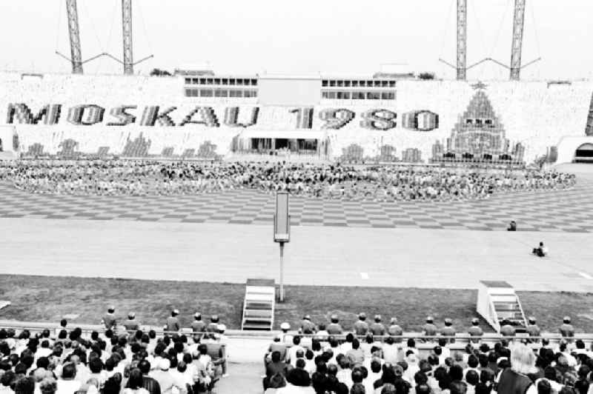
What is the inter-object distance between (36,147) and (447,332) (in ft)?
233

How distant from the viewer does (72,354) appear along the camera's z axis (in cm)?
838

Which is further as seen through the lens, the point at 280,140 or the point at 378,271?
the point at 280,140

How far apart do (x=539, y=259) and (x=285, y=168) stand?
31.0m

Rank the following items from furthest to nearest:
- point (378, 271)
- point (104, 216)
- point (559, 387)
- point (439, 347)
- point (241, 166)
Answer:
point (241, 166) → point (104, 216) → point (378, 271) → point (439, 347) → point (559, 387)

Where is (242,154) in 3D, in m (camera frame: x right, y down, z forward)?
(-6.94, -5.51, 69.44)

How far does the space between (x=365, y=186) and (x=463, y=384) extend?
33619 millimetres

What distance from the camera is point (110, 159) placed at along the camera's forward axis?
6331 cm

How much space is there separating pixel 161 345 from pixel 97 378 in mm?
1259

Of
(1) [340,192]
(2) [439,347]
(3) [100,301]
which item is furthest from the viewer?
(1) [340,192]

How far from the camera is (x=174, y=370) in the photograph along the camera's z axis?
324 inches

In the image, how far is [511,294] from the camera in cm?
1362

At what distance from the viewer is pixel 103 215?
93.4ft

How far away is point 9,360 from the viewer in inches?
326

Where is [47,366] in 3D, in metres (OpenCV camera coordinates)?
(-3.67, 2.50, 7.93)

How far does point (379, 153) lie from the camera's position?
69688 millimetres

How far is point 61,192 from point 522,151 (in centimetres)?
5661

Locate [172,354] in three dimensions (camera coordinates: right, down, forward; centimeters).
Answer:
(-198, 251, 855)

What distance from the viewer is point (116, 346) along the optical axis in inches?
356

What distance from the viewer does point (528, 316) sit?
14.0 metres

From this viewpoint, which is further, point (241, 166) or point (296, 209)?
point (241, 166)

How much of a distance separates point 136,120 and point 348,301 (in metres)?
67.2

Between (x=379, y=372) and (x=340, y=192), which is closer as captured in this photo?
(x=379, y=372)
